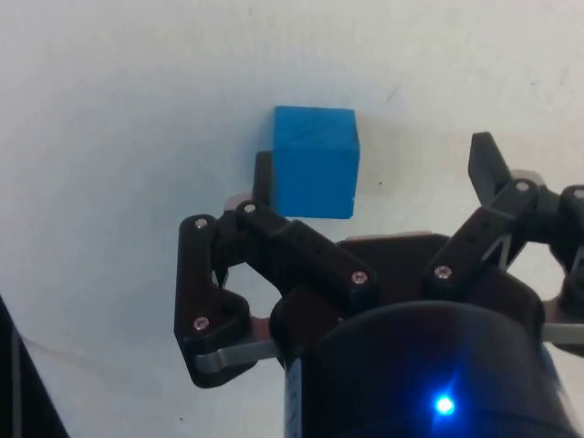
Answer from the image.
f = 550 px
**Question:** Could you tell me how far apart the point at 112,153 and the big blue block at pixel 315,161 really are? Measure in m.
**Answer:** About 0.144 metres

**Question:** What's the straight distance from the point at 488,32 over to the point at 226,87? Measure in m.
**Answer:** About 0.155 metres

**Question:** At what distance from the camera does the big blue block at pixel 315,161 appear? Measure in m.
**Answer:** About 0.312 metres

